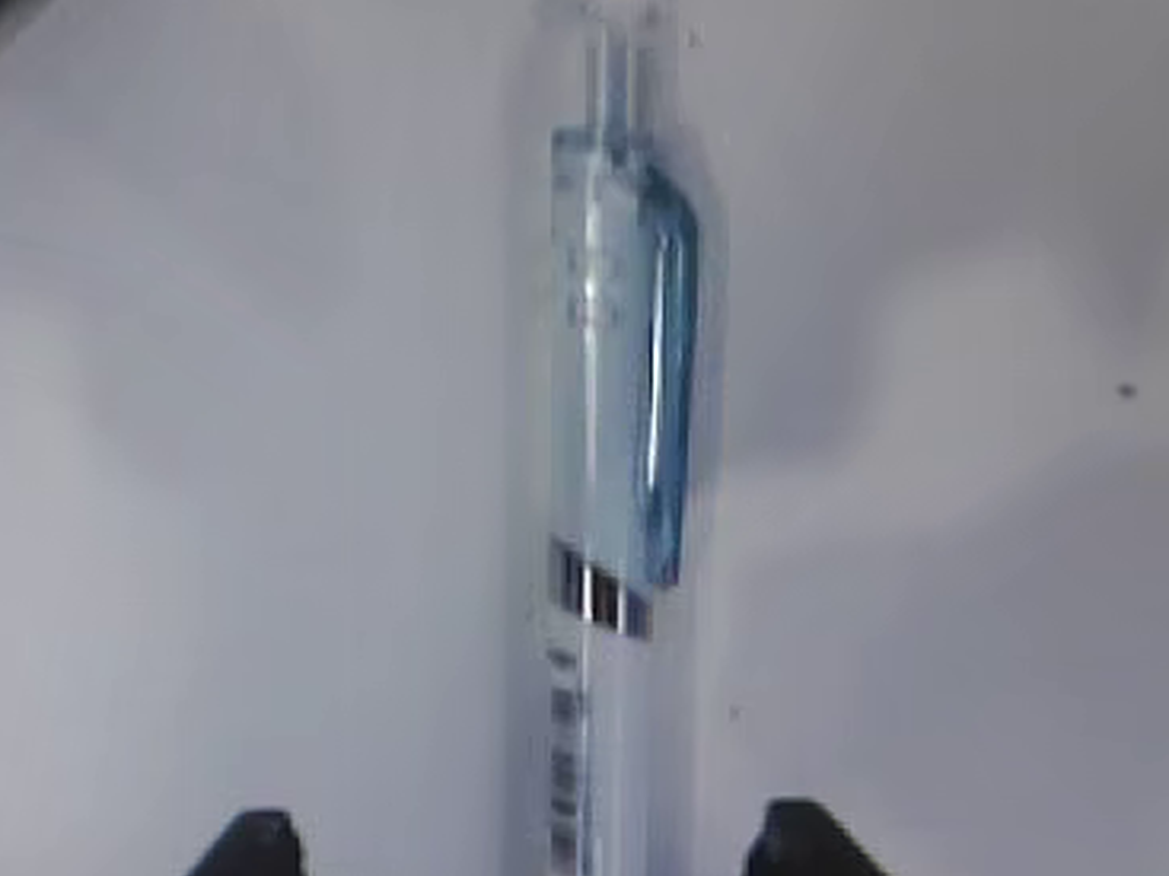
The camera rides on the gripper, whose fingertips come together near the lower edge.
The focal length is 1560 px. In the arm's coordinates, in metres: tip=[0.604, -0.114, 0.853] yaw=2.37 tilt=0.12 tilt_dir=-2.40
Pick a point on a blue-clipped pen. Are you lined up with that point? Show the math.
Blue-clipped pen: at (603, 648)
Where the gripper would land: (501, 586)
Gap right in the image ≈ 0.011 m
Gap up in the image ≈ -0.006 m
Image right, in the arm's axes = (cos(yaw), sin(yaw)) = (cos(2.37), sin(2.37)) = (-0.717, 0.697)
Image up, in the arm's axes = (-sin(yaw), cos(yaw)) = (-0.697, -0.717)
Move = gap right × image right + gap up × image up = 0.011 × (-0.717, 0.697) + (-0.006) × (-0.697, -0.717) = (-0.004, 0.012) m
New position = tip + move = (0.604, -0.114) + (-0.004, 0.012) = (0.600, -0.102) m
Distance to move = √((-0.004)² + 0.012²) = 0.013 m
Lined up (within 0.02 m)? 0.013 < 0.02, so yes
